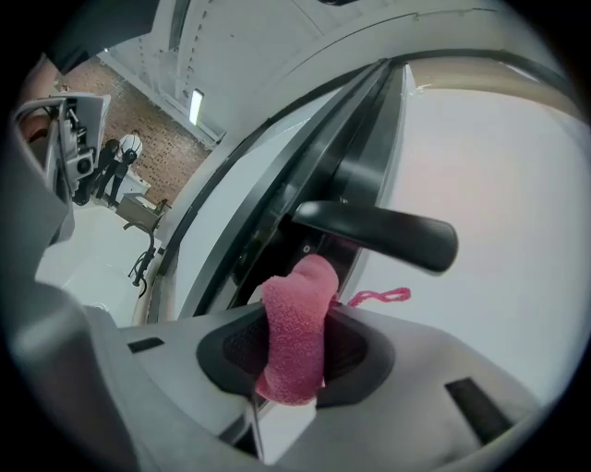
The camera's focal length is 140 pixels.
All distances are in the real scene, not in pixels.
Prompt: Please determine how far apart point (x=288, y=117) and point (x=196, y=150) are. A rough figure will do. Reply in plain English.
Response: The distance of point (x=288, y=117) from point (x=196, y=150) is about 2.7 meters.

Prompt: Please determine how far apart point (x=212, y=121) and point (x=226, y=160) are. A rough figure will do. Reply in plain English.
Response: The distance of point (x=212, y=121) from point (x=226, y=160) is about 1.8 meters.

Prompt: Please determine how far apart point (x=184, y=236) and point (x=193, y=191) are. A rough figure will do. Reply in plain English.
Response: The distance of point (x=184, y=236) from point (x=193, y=191) is about 1.0 meters.

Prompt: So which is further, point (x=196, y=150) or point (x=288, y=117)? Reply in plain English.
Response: In this photo, of point (x=196, y=150) and point (x=288, y=117), the more distant one is point (x=196, y=150).

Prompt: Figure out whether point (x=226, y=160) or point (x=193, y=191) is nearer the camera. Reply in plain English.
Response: Of point (x=193, y=191) and point (x=226, y=160), nearest the camera position is point (x=226, y=160).

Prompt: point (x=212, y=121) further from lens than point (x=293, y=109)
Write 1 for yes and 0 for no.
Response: 1

